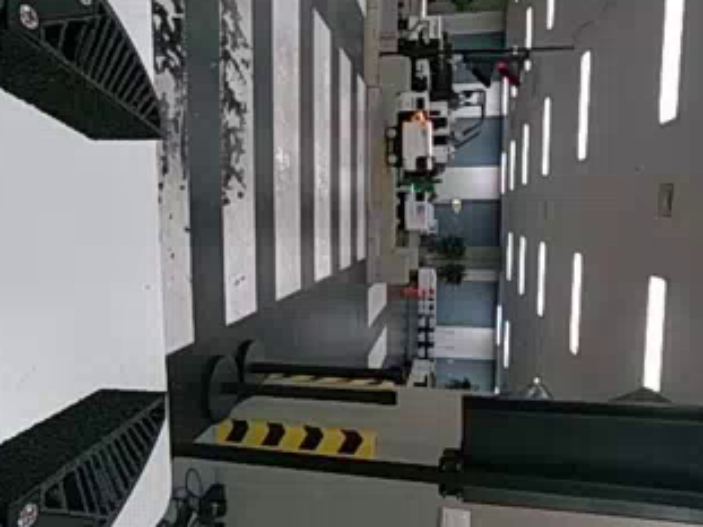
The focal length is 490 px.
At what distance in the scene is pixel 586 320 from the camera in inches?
221.01

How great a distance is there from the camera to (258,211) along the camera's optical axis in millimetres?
2913

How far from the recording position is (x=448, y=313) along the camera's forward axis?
12593 mm

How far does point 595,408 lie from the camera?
1464 millimetres

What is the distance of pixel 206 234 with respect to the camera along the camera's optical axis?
2316mm

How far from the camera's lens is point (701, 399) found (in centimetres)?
305.7

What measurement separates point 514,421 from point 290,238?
233.2 centimetres

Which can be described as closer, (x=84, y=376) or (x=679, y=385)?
(x=84, y=376)

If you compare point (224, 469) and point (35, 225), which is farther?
point (224, 469)

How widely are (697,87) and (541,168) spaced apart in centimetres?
543.9

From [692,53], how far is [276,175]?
2904mm

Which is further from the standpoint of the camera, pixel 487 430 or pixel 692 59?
pixel 692 59

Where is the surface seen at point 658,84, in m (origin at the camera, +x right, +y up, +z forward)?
(2.397, 1.396, 3.833)

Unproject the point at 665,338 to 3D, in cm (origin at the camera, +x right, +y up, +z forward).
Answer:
(228.4, -54.4, 358.1)

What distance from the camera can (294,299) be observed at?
3.64m

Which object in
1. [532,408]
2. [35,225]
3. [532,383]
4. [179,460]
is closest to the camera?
[35,225]

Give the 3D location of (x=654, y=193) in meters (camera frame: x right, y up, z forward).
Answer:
(2.381, 0.552, 3.870)

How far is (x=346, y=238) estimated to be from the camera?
538.2 cm

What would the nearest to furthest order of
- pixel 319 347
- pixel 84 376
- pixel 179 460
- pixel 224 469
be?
1. pixel 84 376
2. pixel 179 460
3. pixel 224 469
4. pixel 319 347

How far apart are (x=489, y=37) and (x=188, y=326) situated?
12.23 metres

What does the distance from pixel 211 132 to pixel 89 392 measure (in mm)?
2002

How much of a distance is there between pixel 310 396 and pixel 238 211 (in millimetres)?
1058

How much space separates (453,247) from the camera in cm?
1251.1
